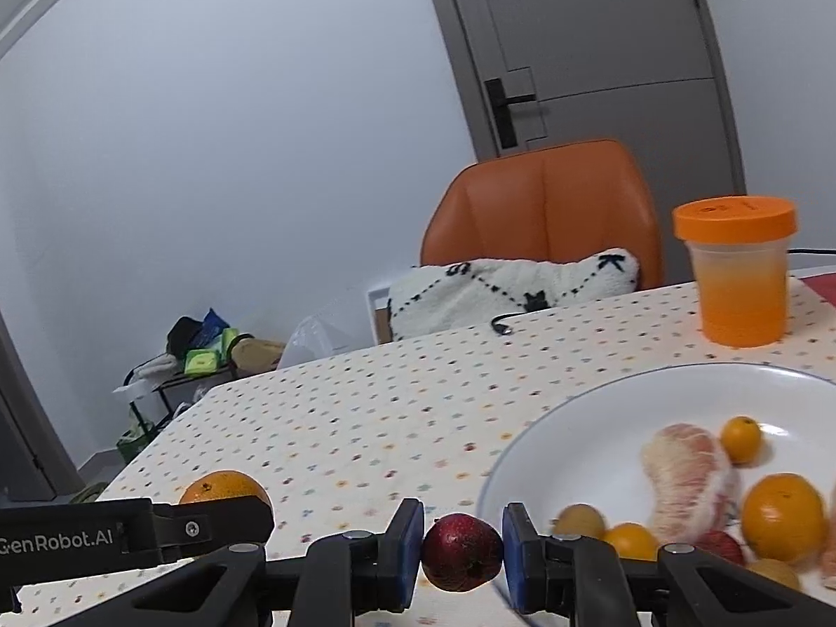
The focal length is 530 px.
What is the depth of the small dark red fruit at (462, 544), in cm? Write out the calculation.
True size ≈ 1.9 cm
Edge pixels: (462, 513), (462, 592)
Size in pixels = 592 − 513 = 79 px
Distance = focal length × true size / size in pixels = 530 × 1.9 / 79 = 12.7 cm
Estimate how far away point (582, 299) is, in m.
0.81
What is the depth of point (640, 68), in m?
1.38
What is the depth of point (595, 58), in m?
1.39
